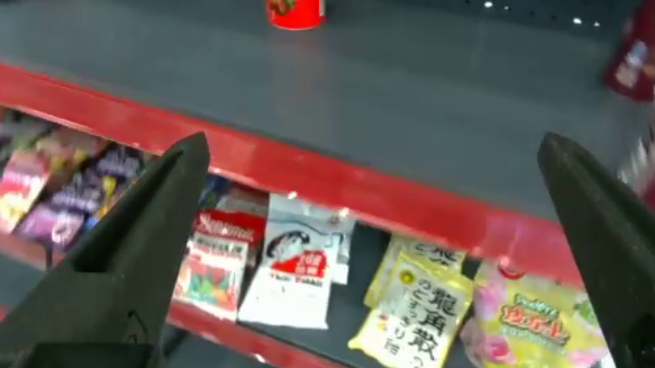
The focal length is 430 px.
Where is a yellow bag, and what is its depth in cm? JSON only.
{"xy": [405, 337], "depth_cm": 64.2}
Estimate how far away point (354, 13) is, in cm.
50.9
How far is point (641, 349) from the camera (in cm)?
8.1
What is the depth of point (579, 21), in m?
0.485
